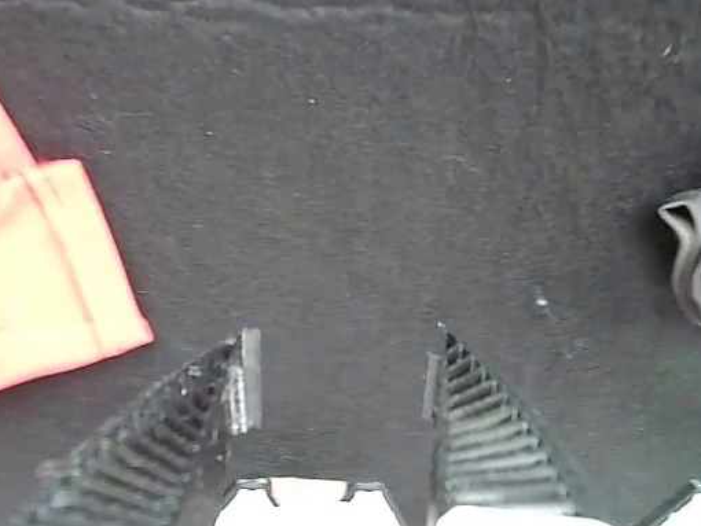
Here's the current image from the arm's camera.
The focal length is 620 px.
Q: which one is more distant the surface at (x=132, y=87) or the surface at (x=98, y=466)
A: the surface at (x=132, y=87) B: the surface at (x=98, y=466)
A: A
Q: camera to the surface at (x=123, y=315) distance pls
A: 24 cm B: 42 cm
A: A
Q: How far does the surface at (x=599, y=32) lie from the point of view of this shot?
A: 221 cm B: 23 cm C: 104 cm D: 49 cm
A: B
